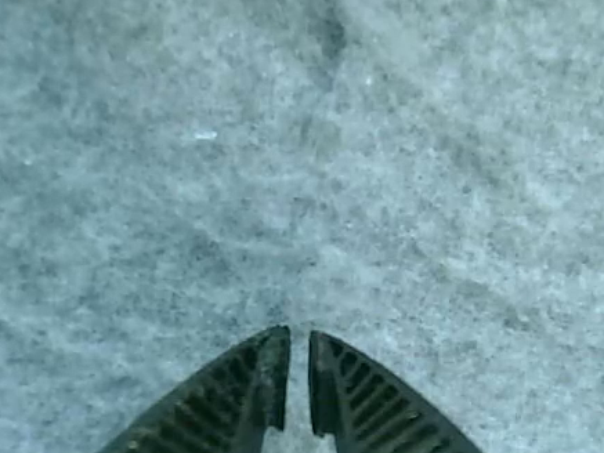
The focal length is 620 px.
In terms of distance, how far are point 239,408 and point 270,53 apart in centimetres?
7.8

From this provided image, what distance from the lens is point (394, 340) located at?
13.2 cm

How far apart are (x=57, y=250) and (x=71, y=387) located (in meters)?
0.03

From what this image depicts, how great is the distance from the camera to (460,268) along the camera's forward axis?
0.441 ft

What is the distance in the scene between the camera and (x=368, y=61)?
5.47 inches

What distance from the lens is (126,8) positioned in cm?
14.0

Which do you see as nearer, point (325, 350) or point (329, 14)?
point (325, 350)

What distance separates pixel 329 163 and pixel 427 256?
0.097 ft

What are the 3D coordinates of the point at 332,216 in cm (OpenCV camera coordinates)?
(0.7, -0.2, 13.5)

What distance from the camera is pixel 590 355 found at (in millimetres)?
134

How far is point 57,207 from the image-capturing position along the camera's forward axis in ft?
0.44

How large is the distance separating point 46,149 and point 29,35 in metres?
0.03

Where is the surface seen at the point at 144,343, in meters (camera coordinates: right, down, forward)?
(-0.032, 0.024, 0.131)

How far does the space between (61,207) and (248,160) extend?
4.0 centimetres

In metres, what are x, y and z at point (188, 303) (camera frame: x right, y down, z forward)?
(-0.024, 0.016, 0.132)

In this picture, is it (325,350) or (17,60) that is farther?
(17,60)

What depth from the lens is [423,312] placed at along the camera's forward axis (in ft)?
0.44

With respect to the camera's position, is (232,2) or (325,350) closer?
(325,350)

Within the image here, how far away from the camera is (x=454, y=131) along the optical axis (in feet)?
0.45

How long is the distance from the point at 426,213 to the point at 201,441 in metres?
0.07

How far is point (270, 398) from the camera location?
10.5 cm
